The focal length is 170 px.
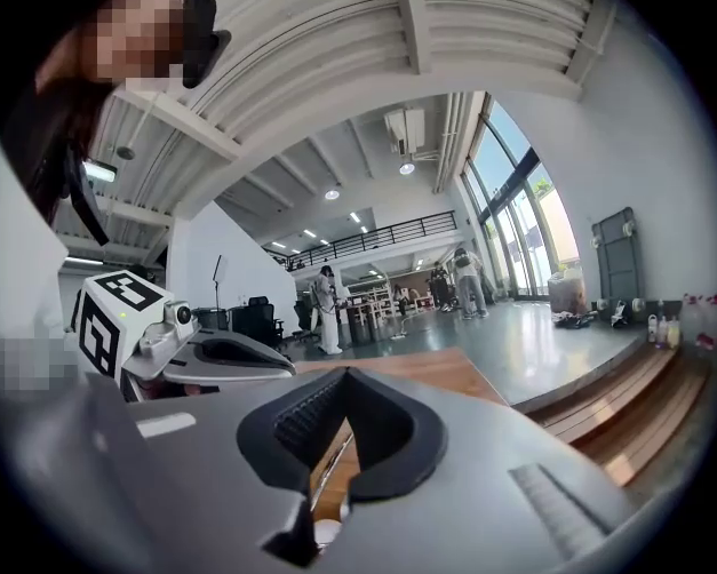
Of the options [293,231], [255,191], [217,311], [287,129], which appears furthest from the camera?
[293,231]

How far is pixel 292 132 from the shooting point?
3.851 feet

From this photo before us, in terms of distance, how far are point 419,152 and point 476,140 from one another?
2007 millimetres

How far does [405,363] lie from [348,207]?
7186mm

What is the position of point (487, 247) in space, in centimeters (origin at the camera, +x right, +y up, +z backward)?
(402.0, 120.0, -460.3)

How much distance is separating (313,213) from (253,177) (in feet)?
9.562

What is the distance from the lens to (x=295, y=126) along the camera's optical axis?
112.2cm

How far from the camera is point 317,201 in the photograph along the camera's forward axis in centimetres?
712.0

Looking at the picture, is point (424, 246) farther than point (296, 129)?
Yes

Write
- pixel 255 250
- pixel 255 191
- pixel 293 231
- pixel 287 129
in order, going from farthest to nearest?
pixel 293 231 > pixel 255 191 > pixel 255 250 > pixel 287 129

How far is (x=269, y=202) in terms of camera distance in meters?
6.504

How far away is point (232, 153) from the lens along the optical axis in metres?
1.216

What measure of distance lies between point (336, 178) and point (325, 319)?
620.5 centimetres

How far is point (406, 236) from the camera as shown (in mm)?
6438

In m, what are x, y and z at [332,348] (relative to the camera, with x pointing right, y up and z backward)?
(-0.433, -1.020, -2.768)

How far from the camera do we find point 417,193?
20.643ft

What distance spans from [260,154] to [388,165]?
609.8 cm

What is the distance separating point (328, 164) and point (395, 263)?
467.5 centimetres

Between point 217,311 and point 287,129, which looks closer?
point 287,129

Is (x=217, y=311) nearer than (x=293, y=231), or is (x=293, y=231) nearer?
(x=217, y=311)

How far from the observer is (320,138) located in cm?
450.3

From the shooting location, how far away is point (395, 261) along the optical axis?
6.919m

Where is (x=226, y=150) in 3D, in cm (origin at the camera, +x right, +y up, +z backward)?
(-127.7, 133.4, -114.5)
